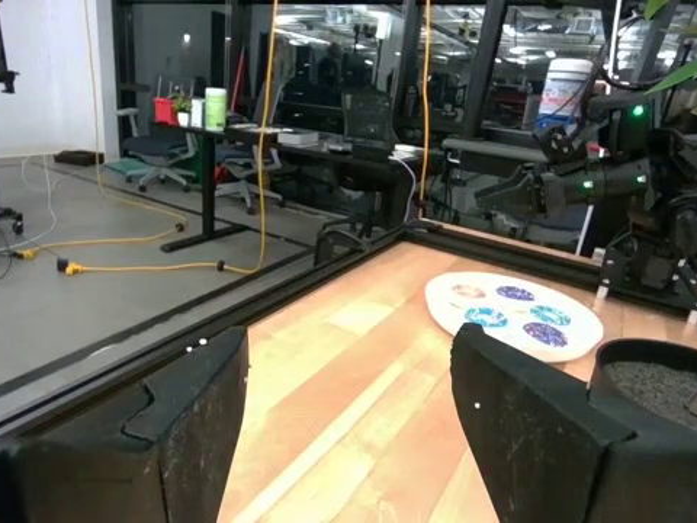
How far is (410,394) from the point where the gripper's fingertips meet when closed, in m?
0.33

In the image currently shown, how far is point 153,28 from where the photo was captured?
13.685 ft

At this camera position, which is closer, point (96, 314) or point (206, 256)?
point (96, 314)

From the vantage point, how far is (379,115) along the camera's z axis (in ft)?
7.94

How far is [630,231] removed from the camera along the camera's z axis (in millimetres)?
708

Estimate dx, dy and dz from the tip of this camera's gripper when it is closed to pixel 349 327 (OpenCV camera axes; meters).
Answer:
(-0.002, 0.053, 0.410)

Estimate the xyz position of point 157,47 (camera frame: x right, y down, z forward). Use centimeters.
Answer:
(-176.9, -198.0, 420.8)

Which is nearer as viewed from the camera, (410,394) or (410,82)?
(410,394)

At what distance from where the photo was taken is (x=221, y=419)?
0.266 ft

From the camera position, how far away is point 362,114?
247.6 centimetres

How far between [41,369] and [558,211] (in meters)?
1.80

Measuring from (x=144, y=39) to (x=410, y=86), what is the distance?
2.86 m

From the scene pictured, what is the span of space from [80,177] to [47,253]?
6.616 ft

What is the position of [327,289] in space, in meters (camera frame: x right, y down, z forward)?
(-0.029, 0.037, 0.606)

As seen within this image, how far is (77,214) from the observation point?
3.33m

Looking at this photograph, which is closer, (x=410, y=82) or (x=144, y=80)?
(x=410, y=82)

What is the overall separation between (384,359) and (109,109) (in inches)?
196.68

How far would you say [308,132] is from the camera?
2.47 metres

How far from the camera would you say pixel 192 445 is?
6.7 centimetres

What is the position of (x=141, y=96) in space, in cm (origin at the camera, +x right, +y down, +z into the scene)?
(-202.6, -161.1, 443.7)

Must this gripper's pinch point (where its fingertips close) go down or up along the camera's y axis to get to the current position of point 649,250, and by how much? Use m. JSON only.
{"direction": "up", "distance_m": 0.035}

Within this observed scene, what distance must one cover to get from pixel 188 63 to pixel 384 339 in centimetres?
435.2

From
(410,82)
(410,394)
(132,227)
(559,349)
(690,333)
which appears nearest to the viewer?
(410,394)

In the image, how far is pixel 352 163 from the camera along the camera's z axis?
2143 mm

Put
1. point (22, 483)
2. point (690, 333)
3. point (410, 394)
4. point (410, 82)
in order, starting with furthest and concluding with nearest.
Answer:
point (410, 82) → point (690, 333) → point (410, 394) → point (22, 483)

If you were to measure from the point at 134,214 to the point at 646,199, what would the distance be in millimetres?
3532

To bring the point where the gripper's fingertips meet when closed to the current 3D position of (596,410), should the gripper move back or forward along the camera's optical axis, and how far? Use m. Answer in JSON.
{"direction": "back", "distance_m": 0.039}
